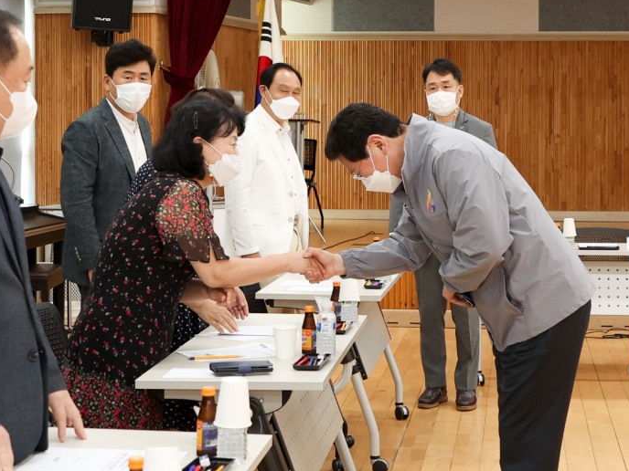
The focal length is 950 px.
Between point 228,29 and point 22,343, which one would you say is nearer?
point 22,343

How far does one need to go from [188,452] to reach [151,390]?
2.44 ft

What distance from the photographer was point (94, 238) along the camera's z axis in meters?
4.03

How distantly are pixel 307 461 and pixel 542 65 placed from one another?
39.4 feet

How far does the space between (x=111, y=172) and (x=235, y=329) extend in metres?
1.26

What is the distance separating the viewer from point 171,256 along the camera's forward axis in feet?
8.47

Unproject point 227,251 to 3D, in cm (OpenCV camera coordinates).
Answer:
(-44, 8, 475)

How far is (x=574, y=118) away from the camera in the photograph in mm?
14301

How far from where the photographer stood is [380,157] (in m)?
2.82

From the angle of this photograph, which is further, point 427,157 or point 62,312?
point 62,312

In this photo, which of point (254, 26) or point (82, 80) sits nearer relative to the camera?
point (82, 80)

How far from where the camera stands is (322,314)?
2.98 m

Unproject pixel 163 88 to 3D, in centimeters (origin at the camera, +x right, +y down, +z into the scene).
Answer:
(-140, -137, 879)

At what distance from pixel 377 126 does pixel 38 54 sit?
6.27 metres

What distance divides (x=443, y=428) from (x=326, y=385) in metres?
1.44

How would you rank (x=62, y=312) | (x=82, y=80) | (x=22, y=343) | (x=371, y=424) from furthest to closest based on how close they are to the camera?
1. (x=82, y=80)
2. (x=62, y=312)
3. (x=371, y=424)
4. (x=22, y=343)

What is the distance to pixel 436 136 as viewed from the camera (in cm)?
272

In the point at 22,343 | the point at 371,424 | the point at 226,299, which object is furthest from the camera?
the point at 371,424

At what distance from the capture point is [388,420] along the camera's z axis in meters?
4.99

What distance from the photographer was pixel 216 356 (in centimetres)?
288

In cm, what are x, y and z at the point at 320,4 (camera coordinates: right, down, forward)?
(9, -350, 1433)

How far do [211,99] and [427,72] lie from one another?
2810 millimetres

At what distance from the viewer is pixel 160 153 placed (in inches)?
109
